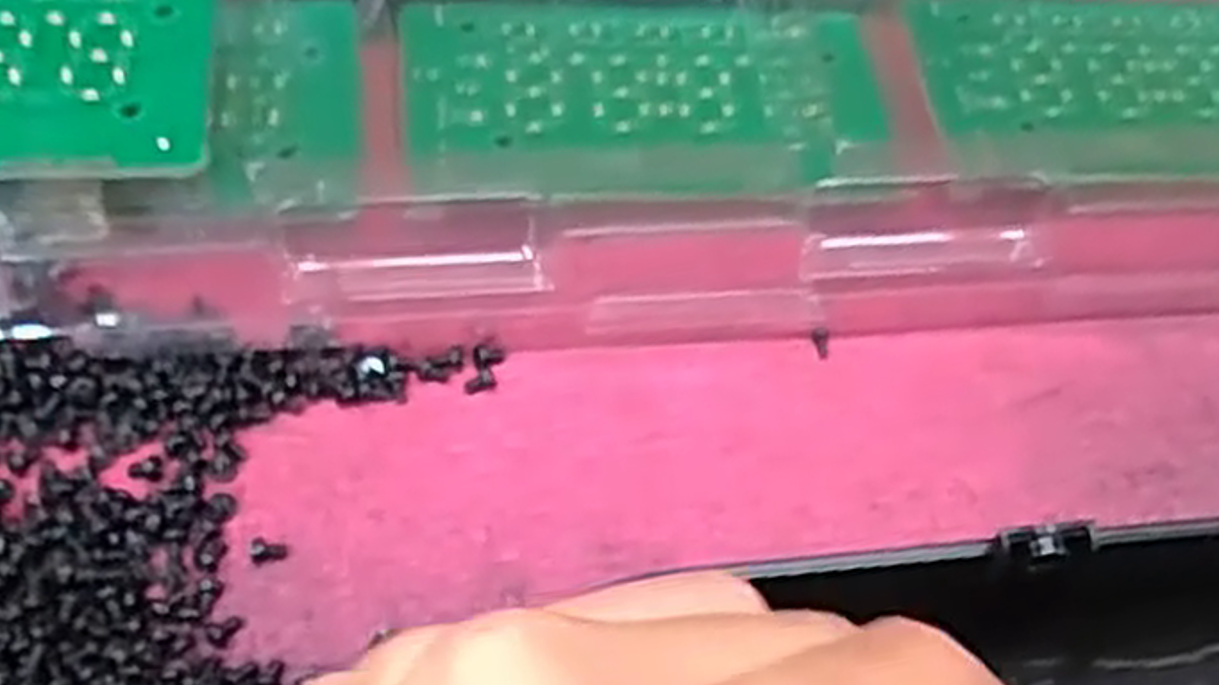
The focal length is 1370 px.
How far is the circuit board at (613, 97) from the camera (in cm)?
30.2
